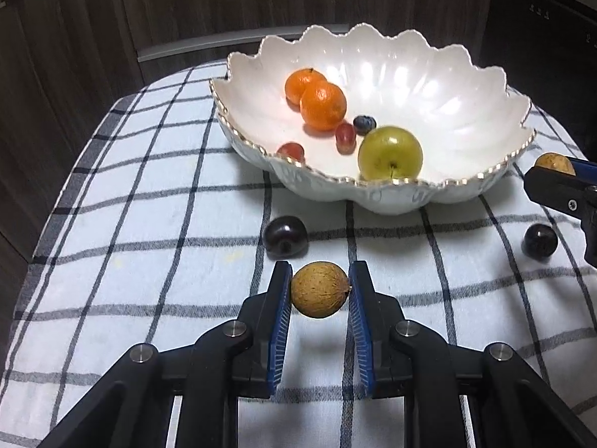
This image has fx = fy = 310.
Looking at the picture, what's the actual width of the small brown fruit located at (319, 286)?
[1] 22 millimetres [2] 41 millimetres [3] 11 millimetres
1
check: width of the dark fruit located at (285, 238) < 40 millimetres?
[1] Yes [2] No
1
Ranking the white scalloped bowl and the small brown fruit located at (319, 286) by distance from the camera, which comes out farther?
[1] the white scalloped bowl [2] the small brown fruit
1
